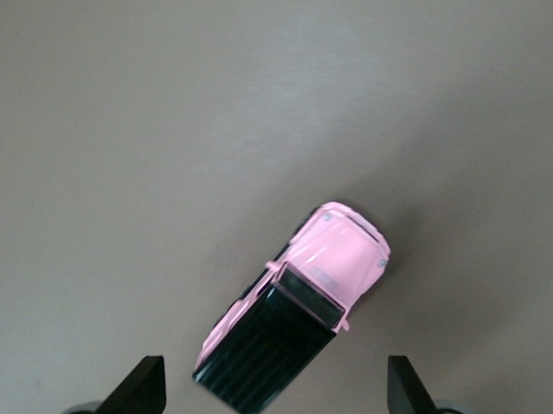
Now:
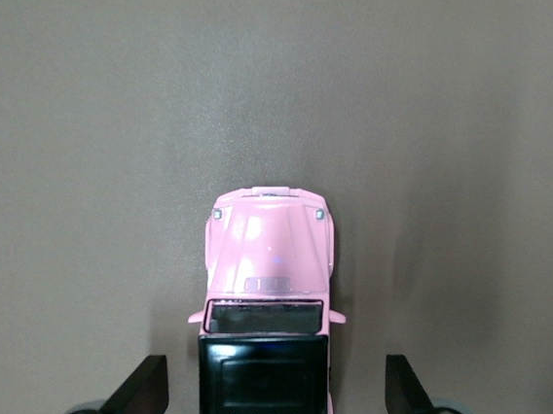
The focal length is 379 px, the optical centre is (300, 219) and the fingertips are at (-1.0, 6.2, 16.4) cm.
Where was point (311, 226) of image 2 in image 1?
[371, 265]
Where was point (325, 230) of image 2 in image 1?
[376, 273]
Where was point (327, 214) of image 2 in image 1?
[384, 266]
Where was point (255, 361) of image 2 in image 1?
[289, 316]
